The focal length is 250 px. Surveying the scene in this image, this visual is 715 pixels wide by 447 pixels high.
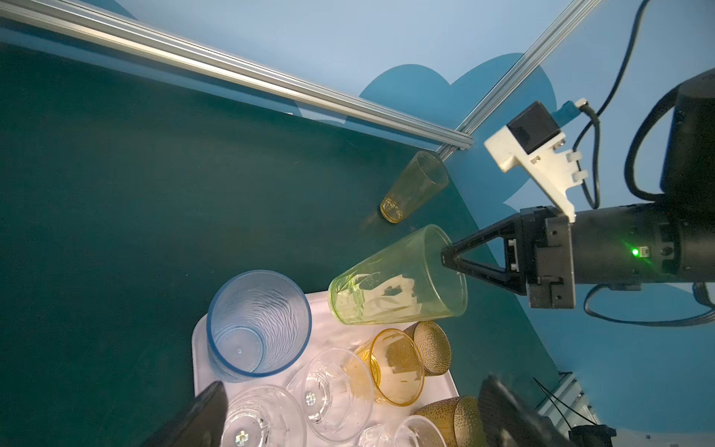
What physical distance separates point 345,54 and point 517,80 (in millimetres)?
495

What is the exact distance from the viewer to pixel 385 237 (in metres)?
0.537

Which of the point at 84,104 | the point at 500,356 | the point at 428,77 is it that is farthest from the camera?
the point at 428,77

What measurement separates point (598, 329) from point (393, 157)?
0.635 m

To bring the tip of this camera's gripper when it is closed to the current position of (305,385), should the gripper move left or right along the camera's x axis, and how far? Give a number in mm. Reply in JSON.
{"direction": "left", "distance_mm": 61}

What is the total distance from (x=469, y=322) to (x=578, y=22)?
68.8 cm

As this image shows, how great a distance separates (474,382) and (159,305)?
1.726 ft

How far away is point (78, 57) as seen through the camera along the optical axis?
14.47 inches

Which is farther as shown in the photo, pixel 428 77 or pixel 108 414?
pixel 428 77

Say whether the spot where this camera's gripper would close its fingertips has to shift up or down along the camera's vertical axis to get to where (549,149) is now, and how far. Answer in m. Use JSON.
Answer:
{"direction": "up", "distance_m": 0.124}

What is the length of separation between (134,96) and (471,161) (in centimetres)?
84.5

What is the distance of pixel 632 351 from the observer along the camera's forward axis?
1.790 feet

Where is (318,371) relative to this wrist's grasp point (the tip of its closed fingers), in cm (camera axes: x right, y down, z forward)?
(-4.5, 10.7, 24.6)

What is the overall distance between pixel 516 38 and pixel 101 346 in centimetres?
92.2

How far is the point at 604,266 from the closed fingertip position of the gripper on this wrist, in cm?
21.8

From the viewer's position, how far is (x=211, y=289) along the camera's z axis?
0.322 meters

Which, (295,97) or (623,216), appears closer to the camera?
(623,216)

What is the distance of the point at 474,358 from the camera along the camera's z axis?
0.507 metres

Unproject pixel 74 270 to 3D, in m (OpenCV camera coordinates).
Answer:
(-0.294, 0.022, 0.264)

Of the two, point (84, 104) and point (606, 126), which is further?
point (606, 126)

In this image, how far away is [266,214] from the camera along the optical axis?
1.352 ft

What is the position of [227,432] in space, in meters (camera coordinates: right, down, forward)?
(-0.132, 0.182, 0.263)

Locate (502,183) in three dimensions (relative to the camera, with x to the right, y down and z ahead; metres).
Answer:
(0.450, -0.176, 0.752)

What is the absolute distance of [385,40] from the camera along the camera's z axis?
1.669ft

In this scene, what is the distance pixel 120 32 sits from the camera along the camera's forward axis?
1.062 ft

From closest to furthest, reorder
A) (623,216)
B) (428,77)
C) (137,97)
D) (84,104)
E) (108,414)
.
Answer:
(623,216) → (108,414) → (84,104) → (137,97) → (428,77)

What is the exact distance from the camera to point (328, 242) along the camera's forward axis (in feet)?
1.487
